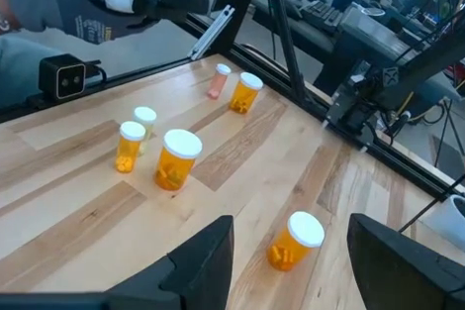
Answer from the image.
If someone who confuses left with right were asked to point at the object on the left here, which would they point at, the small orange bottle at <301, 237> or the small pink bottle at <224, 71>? The small orange bottle
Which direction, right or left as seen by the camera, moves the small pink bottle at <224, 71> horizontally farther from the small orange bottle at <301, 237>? Left
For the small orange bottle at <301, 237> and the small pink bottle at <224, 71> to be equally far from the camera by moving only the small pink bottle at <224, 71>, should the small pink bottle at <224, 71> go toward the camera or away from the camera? Toward the camera
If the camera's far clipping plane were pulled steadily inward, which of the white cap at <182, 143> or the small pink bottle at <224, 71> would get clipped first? The small pink bottle
